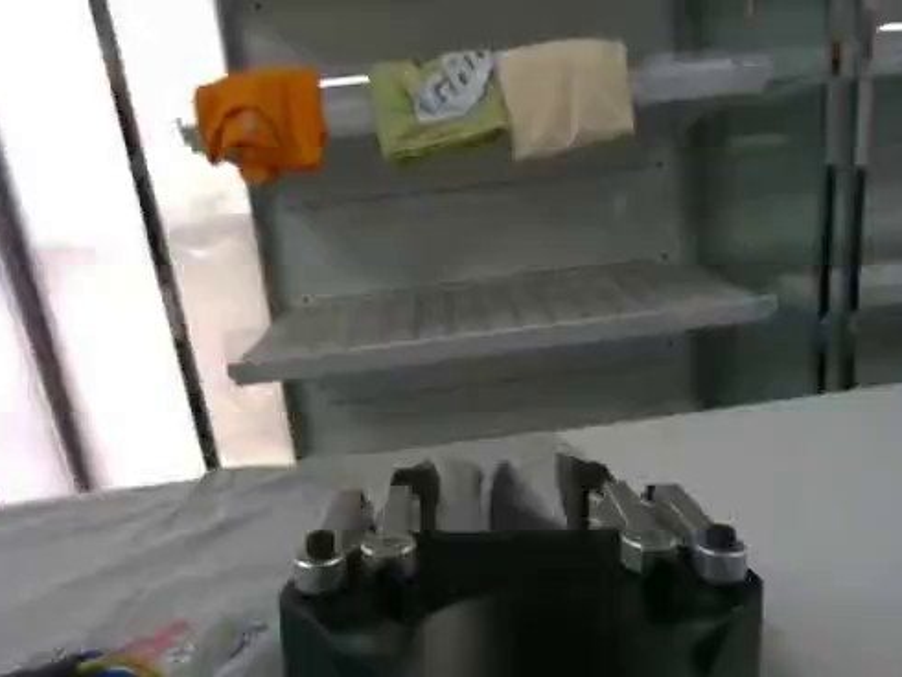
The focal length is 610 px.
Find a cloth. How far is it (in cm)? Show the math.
Pixel: (566, 76)
Endpoints: (506, 106), (628, 86)
Size in pixels = √((628 − 506)² + (106 − 86)²) = 124 px
True size ≈ 18.6 cm
Depth = focal length × true size / size in pixels = 610 × 18.6 / 124 = 91.5 cm
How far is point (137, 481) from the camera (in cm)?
169.3
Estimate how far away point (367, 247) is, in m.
1.314
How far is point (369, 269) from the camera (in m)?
1.327
